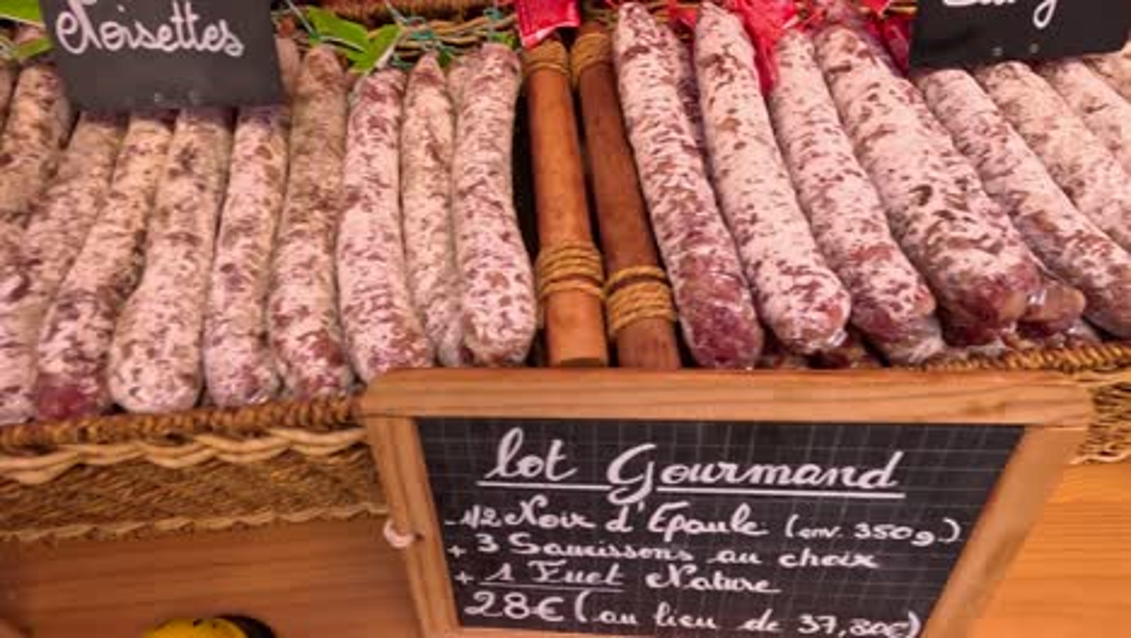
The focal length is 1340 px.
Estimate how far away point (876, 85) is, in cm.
72.1
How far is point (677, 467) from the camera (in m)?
0.56
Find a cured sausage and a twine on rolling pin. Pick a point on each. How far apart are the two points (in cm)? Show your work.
Cured sausage: pixel (247, 254), depth ≈ 68.0 cm
Twine on rolling pin: pixel (569, 271), depth ≈ 64.5 cm
Difference across the image ≈ 16.3 cm
Depth difference = 68.0 - 64.5 = 3.5 cm
Distance = sqrt(difference across the image^2 + depth difference^2) = sqrt(16.3^2 + 3.5^2) = 16.7 cm
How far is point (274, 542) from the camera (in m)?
0.70
